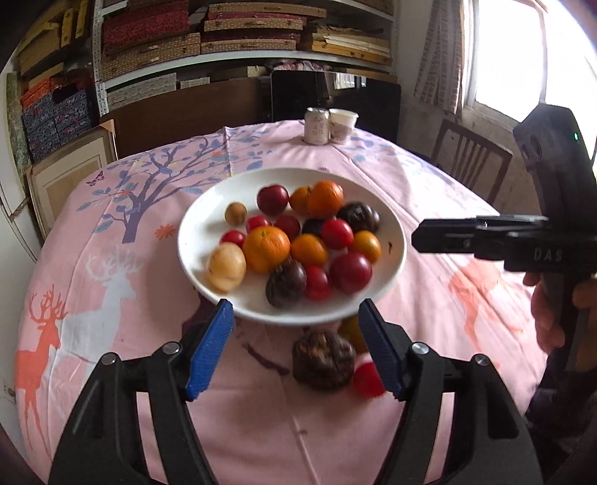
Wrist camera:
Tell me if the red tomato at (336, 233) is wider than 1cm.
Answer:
yep
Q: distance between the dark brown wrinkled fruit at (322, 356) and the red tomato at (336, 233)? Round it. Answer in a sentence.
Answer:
Measured in 3D, the distance from the dark brown wrinkled fruit at (322, 356) to the red tomato at (336, 233) is 12cm.
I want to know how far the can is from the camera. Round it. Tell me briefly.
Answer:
Looking through the camera, the can is about 49cm away.
